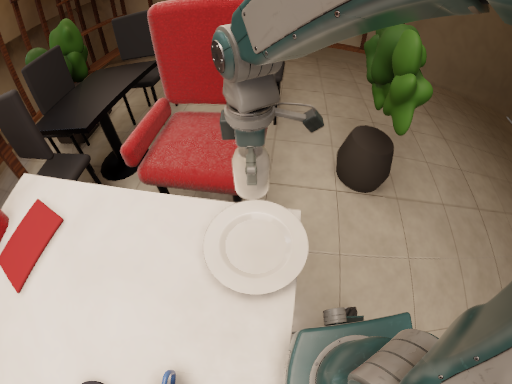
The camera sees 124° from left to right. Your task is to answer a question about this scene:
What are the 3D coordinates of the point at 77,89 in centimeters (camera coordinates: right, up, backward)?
(-142.6, 81.9, -138.2)

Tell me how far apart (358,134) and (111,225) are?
4.981 ft

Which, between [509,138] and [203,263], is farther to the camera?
[509,138]

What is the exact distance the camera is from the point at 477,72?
8.439 feet

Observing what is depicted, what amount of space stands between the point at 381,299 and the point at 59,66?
2.85 m

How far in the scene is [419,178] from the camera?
1.72m

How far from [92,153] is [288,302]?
92.53 inches

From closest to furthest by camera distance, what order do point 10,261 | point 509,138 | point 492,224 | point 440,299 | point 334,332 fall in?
point 334,332
point 10,261
point 440,299
point 492,224
point 509,138

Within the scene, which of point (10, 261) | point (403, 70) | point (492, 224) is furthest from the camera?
point (492, 224)

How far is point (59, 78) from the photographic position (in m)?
1.29

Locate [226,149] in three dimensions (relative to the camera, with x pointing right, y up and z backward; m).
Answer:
(-0.144, 0.207, -1.130)

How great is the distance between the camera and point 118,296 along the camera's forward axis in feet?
1.59

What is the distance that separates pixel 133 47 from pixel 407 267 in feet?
9.13

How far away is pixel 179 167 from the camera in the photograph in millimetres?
1061

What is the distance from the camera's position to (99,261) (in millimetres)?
539

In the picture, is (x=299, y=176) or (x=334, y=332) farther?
(x=299, y=176)

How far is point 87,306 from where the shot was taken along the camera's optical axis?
1.495ft

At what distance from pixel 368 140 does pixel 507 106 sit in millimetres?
5046

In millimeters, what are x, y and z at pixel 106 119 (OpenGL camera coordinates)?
(-1143, 554, -1496)

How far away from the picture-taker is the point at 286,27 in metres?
0.13

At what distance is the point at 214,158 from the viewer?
1.09 meters

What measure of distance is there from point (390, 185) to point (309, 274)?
1011mm

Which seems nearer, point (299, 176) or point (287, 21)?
point (287, 21)
